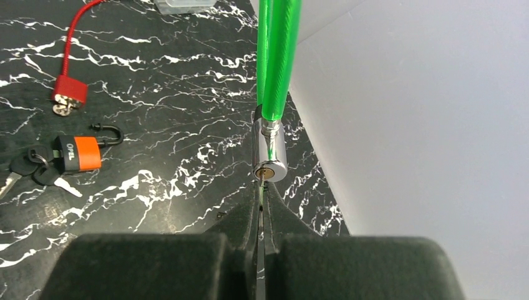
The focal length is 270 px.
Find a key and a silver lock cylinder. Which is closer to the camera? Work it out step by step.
Key: pixel (47, 176), depth ≈ 31.2 cm
Silver lock cylinder: pixel (269, 157), depth ≈ 14.8 cm
Comparison: 14.8 < 31.2
Answer: silver lock cylinder
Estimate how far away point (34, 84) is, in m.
0.333
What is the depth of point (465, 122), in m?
0.590
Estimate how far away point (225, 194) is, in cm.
50.2
